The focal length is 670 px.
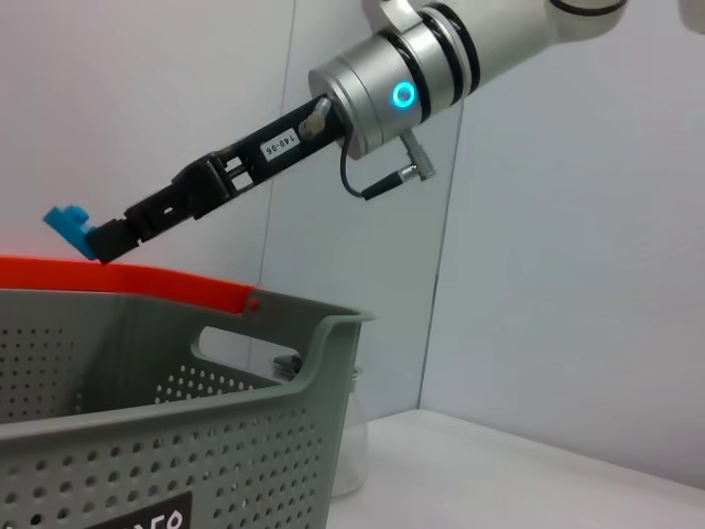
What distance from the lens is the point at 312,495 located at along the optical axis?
1.294 feet

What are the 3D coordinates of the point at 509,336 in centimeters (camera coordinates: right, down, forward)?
(23.7, 9.8, 97.4)

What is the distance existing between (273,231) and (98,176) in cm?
21.7

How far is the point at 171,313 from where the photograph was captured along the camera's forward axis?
54.2 cm

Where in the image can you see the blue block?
(68,226)

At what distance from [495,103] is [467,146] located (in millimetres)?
74

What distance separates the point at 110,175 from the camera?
0.550 metres

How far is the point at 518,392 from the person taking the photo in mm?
961

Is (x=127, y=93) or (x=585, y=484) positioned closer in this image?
(x=127, y=93)

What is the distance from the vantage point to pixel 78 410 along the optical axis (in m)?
0.529

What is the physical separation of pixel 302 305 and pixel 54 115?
236 millimetres

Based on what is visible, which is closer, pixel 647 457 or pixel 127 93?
pixel 127 93

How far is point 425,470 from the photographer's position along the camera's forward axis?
747mm

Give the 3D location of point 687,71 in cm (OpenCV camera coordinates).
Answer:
(44.4, -25.7, 87.9)

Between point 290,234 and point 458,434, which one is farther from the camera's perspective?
point 458,434

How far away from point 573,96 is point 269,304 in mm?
652

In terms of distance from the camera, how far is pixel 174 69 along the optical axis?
1.931 feet

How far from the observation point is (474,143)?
1025mm
